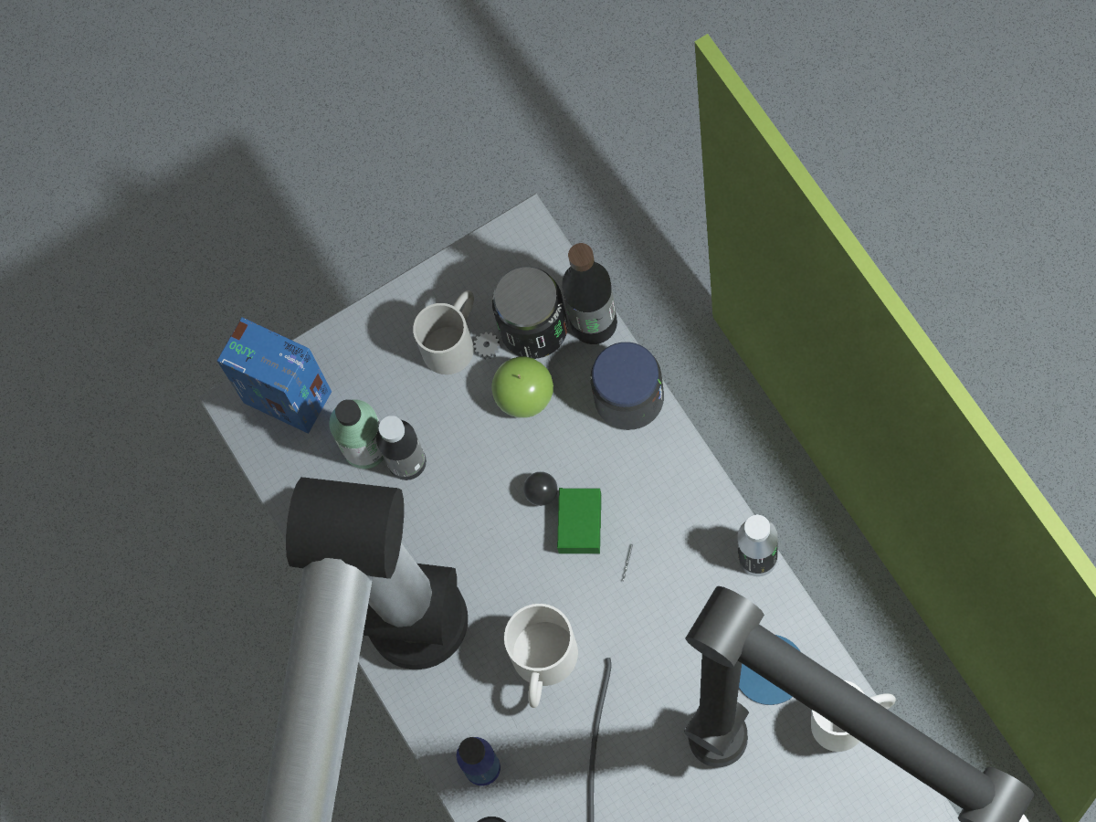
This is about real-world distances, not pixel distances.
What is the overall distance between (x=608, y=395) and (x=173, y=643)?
1228mm

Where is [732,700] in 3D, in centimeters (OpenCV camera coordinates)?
(19.9, 31.3, 266.8)

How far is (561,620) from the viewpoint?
9.838 ft

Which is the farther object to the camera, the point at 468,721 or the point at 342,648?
the point at 468,721

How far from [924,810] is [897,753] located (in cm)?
53.5

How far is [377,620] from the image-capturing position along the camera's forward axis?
9.614ft

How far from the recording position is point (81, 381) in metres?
4.13

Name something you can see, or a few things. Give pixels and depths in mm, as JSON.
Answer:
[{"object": "jar", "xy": [627, 385], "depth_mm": 3030}]

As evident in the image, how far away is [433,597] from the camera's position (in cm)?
291.7

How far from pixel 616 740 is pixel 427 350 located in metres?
0.54

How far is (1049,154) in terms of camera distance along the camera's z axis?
13.488 feet

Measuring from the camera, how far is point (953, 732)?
3.82m

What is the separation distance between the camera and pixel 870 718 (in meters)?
2.41

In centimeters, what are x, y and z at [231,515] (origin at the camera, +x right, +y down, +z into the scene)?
(-51.7, 17.1, 403.5)

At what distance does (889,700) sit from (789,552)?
1043 millimetres

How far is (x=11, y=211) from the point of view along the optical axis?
4.24 m

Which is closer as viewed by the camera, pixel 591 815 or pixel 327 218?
pixel 591 815
